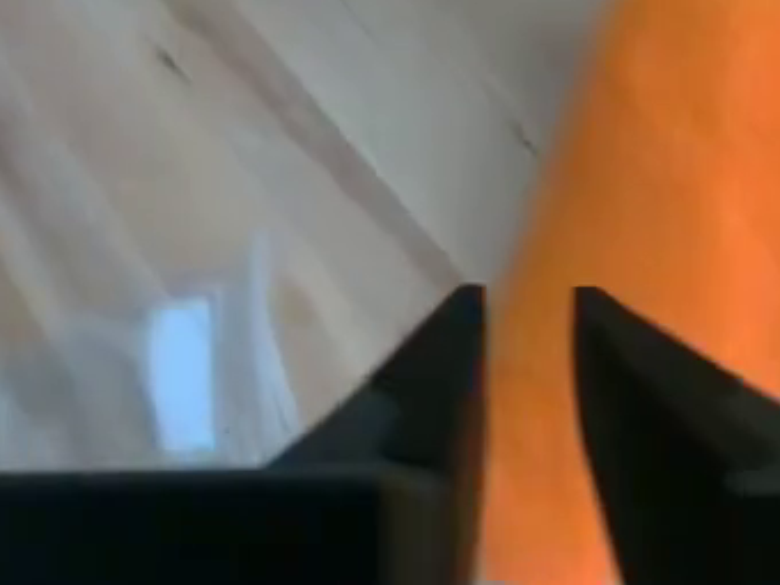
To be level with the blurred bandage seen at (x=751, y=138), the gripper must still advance 3.8 cm.
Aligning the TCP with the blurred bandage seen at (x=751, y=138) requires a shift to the right.
